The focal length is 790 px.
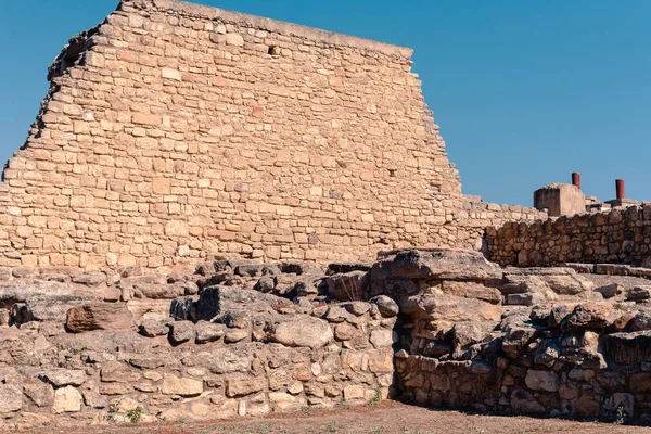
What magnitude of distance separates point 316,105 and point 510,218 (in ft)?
15.1

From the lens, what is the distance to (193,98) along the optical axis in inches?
514

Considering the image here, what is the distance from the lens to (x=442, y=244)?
49.2ft

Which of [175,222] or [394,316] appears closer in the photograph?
[394,316]

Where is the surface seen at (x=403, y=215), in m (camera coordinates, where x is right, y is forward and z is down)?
(1.44, 14.77, -0.03)

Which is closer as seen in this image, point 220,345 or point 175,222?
point 220,345

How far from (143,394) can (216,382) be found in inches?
22.5

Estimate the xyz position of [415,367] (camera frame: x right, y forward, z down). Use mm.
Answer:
(788, 6988, 1323)

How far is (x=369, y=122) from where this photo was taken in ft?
48.1

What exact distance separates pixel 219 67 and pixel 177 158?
1.79m

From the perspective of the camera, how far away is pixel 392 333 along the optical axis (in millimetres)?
7246

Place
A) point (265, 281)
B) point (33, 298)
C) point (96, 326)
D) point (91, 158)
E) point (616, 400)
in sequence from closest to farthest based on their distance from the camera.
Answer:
point (616, 400) < point (96, 326) < point (33, 298) < point (265, 281) < point (91, 158)

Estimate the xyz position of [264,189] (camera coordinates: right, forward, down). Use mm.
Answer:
(-1041, 13484, -470)

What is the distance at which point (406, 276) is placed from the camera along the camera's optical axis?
7.42m

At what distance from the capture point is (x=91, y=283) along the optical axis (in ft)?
34.8

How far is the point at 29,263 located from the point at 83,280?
1248mm

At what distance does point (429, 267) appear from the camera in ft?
23.5

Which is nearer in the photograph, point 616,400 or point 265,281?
point 616,400

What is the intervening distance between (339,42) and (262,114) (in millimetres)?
2152

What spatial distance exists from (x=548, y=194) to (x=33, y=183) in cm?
1005

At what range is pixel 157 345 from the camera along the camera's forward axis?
618 centimetres

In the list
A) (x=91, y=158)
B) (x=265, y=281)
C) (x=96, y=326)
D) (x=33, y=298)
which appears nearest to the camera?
(x=96, y=326)

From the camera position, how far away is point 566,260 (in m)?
13.3
